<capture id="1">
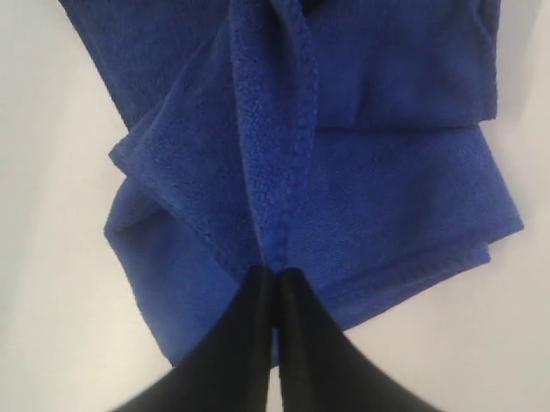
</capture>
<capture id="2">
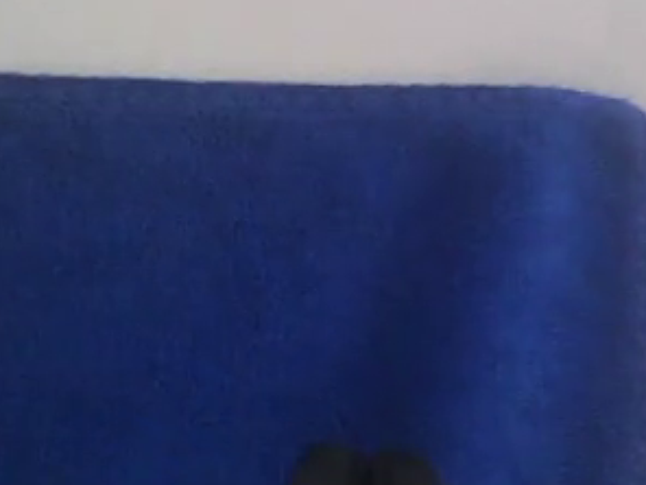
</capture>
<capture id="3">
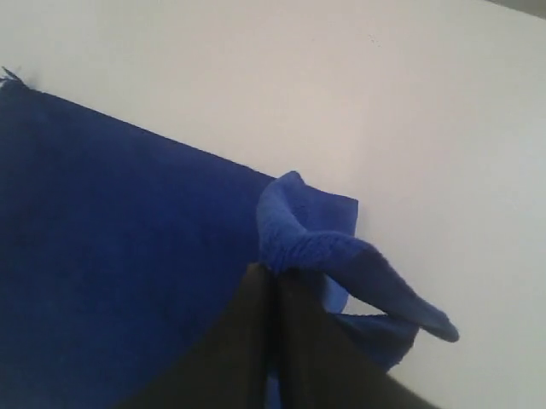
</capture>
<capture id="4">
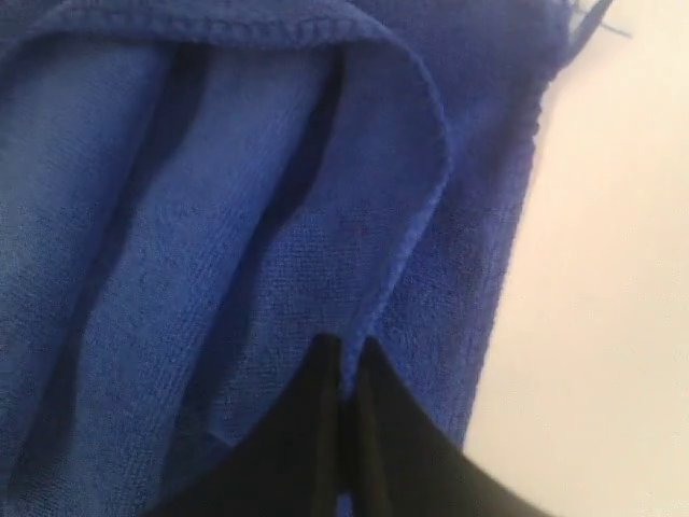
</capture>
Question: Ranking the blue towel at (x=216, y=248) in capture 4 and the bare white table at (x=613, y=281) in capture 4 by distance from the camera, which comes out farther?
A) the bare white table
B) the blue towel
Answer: A

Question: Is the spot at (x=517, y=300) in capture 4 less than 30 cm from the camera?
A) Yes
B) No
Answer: A

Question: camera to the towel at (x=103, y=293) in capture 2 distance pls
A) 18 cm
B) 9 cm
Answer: A

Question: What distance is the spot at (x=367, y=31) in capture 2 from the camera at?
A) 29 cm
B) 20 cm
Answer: B

